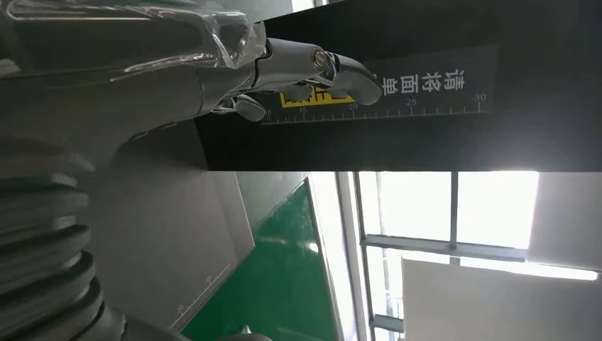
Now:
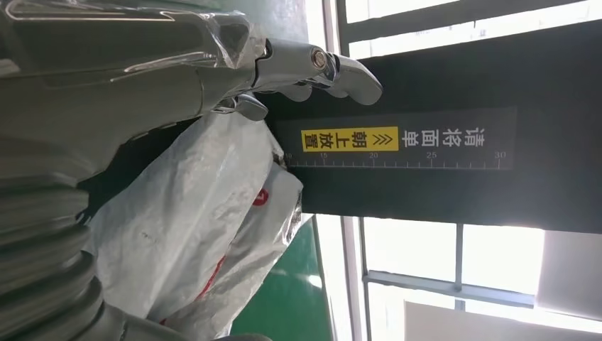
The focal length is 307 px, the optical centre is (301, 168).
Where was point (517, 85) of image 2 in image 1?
[496, 20]
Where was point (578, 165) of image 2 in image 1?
[558, 102]
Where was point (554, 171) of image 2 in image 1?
[535, 110]
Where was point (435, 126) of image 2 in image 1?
[414, 71]
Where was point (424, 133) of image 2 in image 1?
[403, 79]
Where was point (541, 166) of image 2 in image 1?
[521, 105]
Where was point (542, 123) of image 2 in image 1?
[522, 59]
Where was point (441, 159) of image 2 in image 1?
[421, 105]
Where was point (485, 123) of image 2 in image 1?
[464, 64]
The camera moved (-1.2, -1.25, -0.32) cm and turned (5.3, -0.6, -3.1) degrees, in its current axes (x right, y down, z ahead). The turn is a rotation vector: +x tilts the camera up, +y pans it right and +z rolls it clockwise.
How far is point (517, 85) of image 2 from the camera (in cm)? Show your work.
In image 1: (496, 20)
Lens distortion: small
With the camera's turn undone = (496, 20) rotated by (-5.3, 0.6, 3.1) degrees = (500, 63)
Disparity in y = 63 − 85 = -22 px
Pixels from centre = 63 − 168 = -105 px
Depth = (focal length × move down − pixels from centre × move ahead) ÷ disparity = (307 × (-1.25) − (-105) × (-0.32)) ÷ (-22) = (-383.75 − 33.6) ÷ (-22) = -417.35 ÷ (-22) = 19.0 cm
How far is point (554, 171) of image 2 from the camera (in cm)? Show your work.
In image 1: (535, 110)
Lens distortion: small
With the camera's turn undone = (535, 110) rotated by (-5.3, 0.6, 3.1) degrees = (539, 151)
Disparity in y = 151 − 171 = -20 px
Pixels from centre = 151 − 168 = -17 px
Depth = (focal length × move down − pixels from centre × move ahead) ÷ disparity = (307 × (-1.25) − (-17) × (-0.32)) ÷ (-20) = (-383.75 − 5.44) ÷ (-20) = -389.19 ÷ (-20) = 19.5 cm
